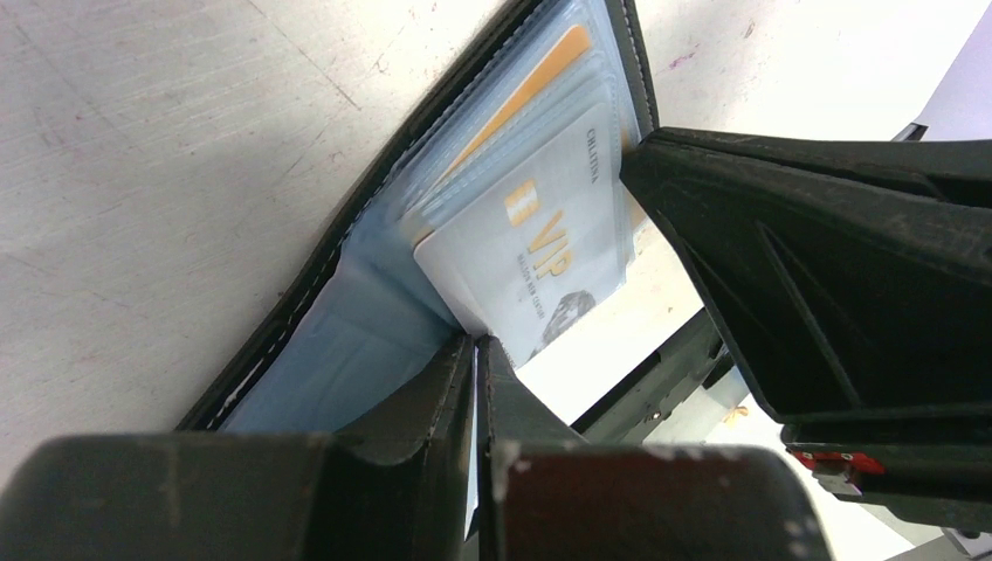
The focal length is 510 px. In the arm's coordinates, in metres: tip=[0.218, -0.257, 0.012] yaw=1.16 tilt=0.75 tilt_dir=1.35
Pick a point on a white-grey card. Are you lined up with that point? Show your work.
White-grey card: pixel (522, 260)
Spot straight below the gripper: (462, 332)
Error right in the image ≈ 0.014 m
Error up in the image ≈ 0.027 m
Image right, in the arm's axes = (cos(yaw), sin(yaw)) = (cos(1.16), sin(1.16)) = (0.399, 0.917)
Image up, in the arm's axes = (-sin(yaw), cos(yaw)) = (-0.917, 0.399)
Move = error right * image right + error up * image up = 0.014 * (0.399, 0.917) + 0.027 * (-0.917, 0.399) = (-0.019, 0.024) m
Goal = tip + move = (0.218, -0.257) + (-0.019, 0.024) = (0.199, -0.233) m
Distance to move = sqrt((-0.019)^2 + 0.024^2) = 0.031 m
Lined up (within 0.02 m)? 0.031 >= 0.02, so no
